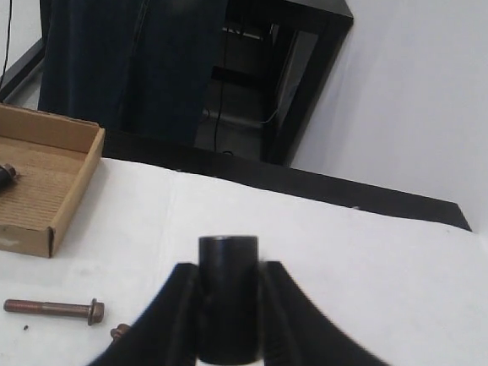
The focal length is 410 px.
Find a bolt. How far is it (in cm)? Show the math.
Location: (91, 312)
Edges: (11, 312), (104, 311)
Size in pixels = √((104 − 11)² + (312 − 311)²) = 93 px
Physical size ≈ 7.0 cm
Distance = focal length × physical size / size in pixels = 410 × 7.0 / 93 = 30.9 cm
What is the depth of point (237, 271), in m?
0.108
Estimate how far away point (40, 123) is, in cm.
45.5
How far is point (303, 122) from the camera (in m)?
1.401
